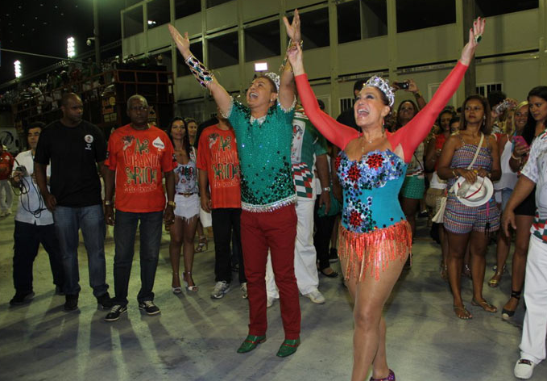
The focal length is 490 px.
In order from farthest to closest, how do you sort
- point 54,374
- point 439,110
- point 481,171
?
1. point 481,171
2. point 54,374
3. point 439,110

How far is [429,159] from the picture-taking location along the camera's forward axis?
5833 mm

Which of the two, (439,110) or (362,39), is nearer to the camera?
(439,110)

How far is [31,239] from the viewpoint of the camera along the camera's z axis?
16.9 feet

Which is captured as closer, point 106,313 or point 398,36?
point 106,313

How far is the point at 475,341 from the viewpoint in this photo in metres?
3.69

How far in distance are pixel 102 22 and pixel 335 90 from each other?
18.6 meters

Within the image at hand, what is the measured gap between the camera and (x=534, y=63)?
13.2m

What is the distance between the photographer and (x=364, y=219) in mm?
2761

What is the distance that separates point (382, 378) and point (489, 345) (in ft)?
3.91

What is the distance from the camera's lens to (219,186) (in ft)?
16.3

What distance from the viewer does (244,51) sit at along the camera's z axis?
69.1ft

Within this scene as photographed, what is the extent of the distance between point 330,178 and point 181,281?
2150 mm

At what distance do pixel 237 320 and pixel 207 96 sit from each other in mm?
19555

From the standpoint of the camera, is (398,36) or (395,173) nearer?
(395,173)

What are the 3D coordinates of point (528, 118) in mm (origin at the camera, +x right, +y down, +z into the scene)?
(2233, -630, 4238)

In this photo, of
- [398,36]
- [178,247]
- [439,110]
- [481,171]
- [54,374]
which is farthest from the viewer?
[398,36]

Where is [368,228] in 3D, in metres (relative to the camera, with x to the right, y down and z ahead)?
(0.54, 0.21, 2.76)

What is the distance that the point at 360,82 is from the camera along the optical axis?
4762 millimetres

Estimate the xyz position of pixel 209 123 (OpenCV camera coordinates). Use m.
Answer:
(-0.71, -0.75, 5.45)

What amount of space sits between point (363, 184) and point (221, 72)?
67.5 ft

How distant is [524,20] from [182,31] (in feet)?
51.5

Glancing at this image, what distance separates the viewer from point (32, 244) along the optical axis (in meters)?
5.15
